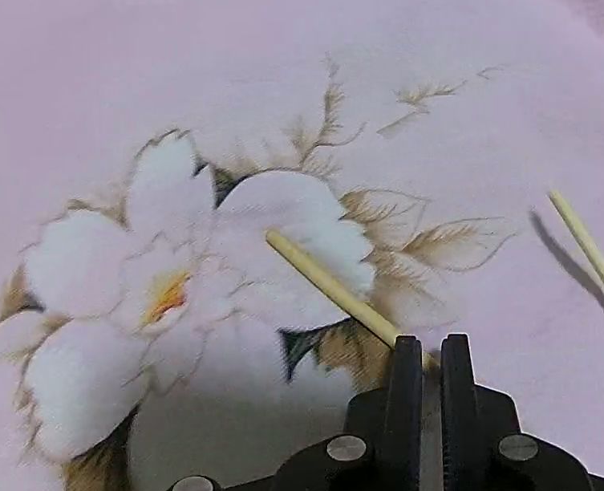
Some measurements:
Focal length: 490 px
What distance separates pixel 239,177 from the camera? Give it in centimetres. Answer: 14.5
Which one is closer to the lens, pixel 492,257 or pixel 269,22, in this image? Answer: pixel 492,257
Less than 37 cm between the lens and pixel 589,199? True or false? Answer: True
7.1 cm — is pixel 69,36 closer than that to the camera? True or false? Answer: False
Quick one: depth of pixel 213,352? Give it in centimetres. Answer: 11.9
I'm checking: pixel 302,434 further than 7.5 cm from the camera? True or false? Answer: True
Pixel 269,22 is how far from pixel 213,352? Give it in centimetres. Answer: 12.7
